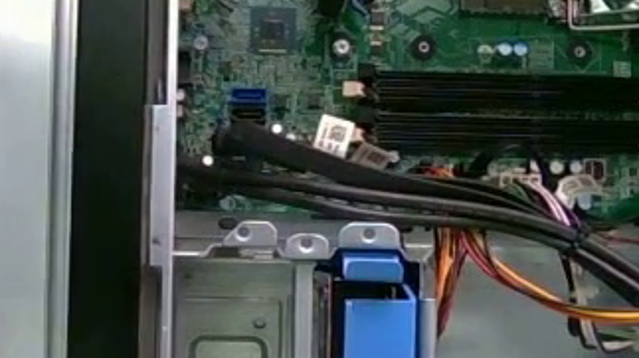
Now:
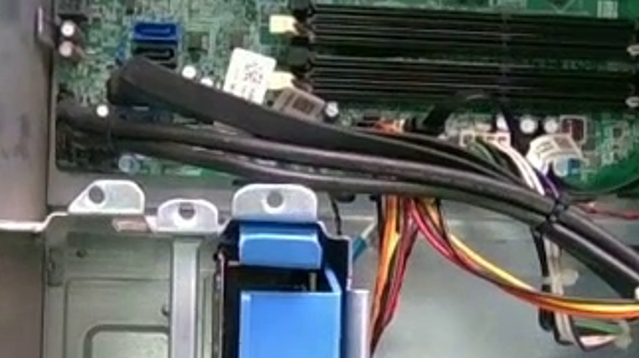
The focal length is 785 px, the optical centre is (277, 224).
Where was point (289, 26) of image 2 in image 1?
[359, 90]
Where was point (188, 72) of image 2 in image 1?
[276, 128]
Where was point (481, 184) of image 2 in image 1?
[518, 218]
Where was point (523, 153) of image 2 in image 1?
[552, 191]
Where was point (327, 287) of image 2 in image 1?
[406, 297]
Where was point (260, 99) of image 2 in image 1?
[343, 154]
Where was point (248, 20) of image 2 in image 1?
[323, 84]
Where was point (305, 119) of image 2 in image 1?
[378, 169]
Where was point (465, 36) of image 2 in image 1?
[503, 94]
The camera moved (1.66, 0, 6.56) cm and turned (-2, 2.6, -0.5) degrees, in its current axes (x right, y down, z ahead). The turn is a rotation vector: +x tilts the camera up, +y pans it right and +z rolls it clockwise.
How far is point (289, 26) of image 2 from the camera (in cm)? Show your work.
Same point in image 1: (359, 90)
Lens distortion: small
With the camera's turn undone = (359, 90) rotated by (2, -2.6, 0.5) degrees = (325, 63)
Shift in y = 63 − 26 = 37 px
Pixels from centre = 63 − 224 = -161 px
Depth = (focal length × move down − pixels from centre × move ahead) / shift = (785 × 0 − (-161) × 6.56) / 37 = (0 − (-1056.16)) / 37 = 1056.16 / 37 = 28.5 cm
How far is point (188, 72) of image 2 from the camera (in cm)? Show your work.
Same point in image 1: (276, 128)
Lens distortion: small
With the camera's turn undone = (276, 128) rotated by (2, -2.6, 0.5) degrees = (241, 100)
Shift in x = 241 − 188 = 53 px
Pixels from centre = 241 − 277 = -36 px
Depth = (focal length × move right − pixels from centre × move ahead) / shift = (785 × 1.66 − (-36) × 6.56) / 53 = (1303.1 − (-236.16)) / 53 = 1539.26 / 53 = 29.0 cm
